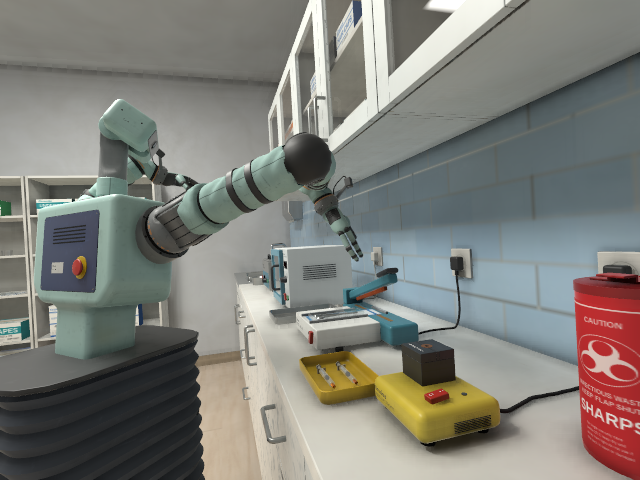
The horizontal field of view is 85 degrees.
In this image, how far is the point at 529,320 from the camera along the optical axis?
2.663 ft

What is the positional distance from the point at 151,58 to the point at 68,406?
3152mm

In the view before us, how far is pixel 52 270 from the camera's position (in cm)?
78.1

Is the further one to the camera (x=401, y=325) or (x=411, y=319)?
(x=411, y=319)

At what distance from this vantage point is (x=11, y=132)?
294.2cm

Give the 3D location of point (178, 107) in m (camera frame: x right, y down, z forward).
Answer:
(-1.336, -1.251, 3.300)

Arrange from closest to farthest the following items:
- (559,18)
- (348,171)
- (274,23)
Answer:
1. (559,18)
2. (348,171)
3. (274,23)

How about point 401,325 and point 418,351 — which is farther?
point 401,325

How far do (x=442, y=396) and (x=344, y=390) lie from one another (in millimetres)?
179

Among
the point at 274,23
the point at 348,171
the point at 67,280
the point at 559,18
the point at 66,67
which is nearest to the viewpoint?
the point at 559,18

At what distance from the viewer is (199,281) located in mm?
3333

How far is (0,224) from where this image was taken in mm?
2896

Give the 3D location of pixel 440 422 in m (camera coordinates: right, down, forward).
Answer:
(0.157, 0.238, 0.456)

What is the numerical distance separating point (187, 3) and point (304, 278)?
6.957ft

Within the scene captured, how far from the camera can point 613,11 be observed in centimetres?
45.7

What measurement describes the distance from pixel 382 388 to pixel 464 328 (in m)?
0.561

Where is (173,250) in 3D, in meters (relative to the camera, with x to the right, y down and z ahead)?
(-0.308, 0.022, 0.736)

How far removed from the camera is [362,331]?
89.9 cm

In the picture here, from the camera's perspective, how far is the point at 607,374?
40.2cm

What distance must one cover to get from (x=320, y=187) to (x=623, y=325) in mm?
588

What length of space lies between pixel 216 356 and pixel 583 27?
11.402ft

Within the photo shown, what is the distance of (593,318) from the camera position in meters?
0.414

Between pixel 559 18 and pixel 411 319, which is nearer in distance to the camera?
pixel 559 18
